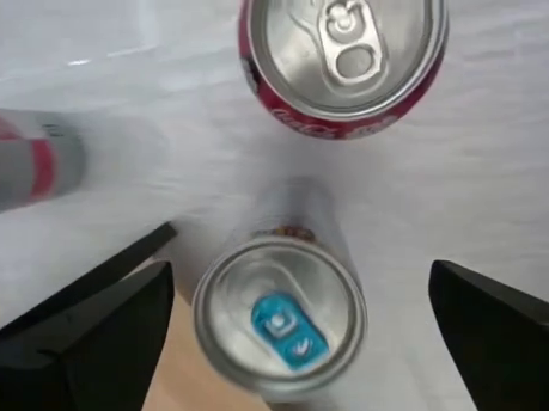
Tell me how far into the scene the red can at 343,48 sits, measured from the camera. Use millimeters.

I'd estimate 106 mm.

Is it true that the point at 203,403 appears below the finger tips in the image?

Yes.

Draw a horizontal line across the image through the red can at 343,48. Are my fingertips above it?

No.

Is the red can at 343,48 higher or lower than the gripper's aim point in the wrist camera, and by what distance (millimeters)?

62 mm up in the tool frame.

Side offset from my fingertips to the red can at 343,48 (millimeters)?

Roughly 10 mm to the right for the red can at 343,48.

